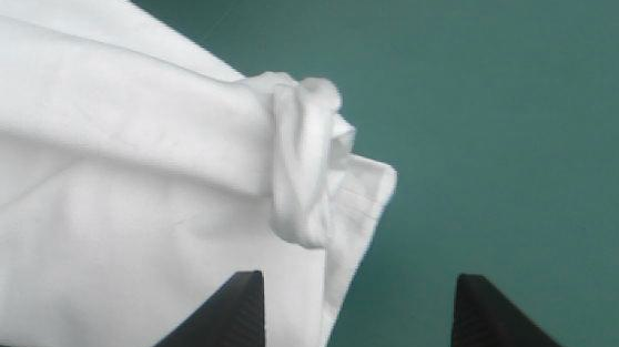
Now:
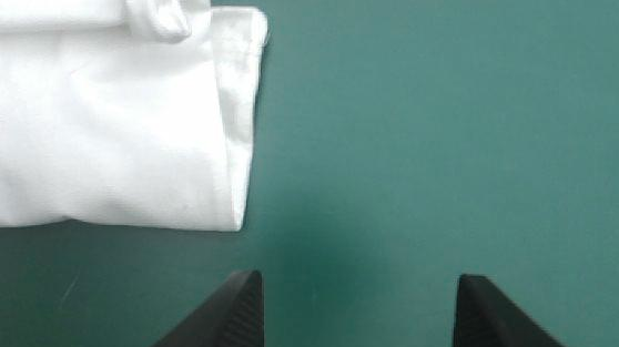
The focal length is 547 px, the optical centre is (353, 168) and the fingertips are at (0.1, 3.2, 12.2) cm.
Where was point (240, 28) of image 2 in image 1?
[365, 181]
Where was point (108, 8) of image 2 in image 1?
[246, 174]
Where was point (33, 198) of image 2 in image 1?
out of view
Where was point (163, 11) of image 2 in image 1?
[313, 216]
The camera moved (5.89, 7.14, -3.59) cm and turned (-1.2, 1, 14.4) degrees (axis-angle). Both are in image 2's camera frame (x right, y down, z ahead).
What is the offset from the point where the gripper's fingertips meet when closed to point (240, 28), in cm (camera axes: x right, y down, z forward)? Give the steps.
Match in image 1: (365, 181)
Lens distortion: small
Without the rotation = (365, 181) rotated by (1.2, -1, -14.4) degrees = (357, 167)
Shift in y = 167 - 28 = 139 px
Pixels from centre = 167 - 168 = -1 px
Depth = (focal length * move down - pixels from centre * move ahead) / shift = (547 * 7.14 - (-1) * (-3.59)) / 139 = (3905.58 - 3.59) / 139 = 3901.99 / 139 = 28.1 cm
Right of the camera = (x - centre x) * depth / focal length = (240 - 353) * 28.1 / 547 = -5.8 cm
Down from the camera = (y - centre y) * depth / focal length = (28 - 168) * 28.1 / 547 = -7.2 cm
From the fingertips = (right, down, depth) - fingertips = (-5.8, -7.2, 28.1) - (0.1, 3.2, 12.2) = (-5.9, -10.4, 15.9) cm
Is that point where the fingertips would close? no
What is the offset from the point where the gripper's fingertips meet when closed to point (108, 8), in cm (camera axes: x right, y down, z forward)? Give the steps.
Match in image 1: (246, 174)
Lens distortion: small
Without the rotation = (246, 174) rotated by (1.2, -1, -14.4) degrees = (240, 190)
Shift in y = 190 - 8 = 182 px
Pixels from centre = 190 - 168 = 22 px
Depth = (focal length * move down - pixels from centre * move ahead) / shift = (547 * 7.14 - 22 * (-3.59)) / 182 = (3905.58 - (-78.98)) / 182 = 3984.56 / 182 = 21.9 cm
Right of the camera: about -9.7 cm
Down from the camera: about -6.3 cm
From the fingertips = (right, down, depth) - fingertips = (-9.7, -6.3, 21.9) - (0.1, 3.2, 12.2) = (-9.8, -9.5, 9.7) cm
Is that point where the fingertips would close? no
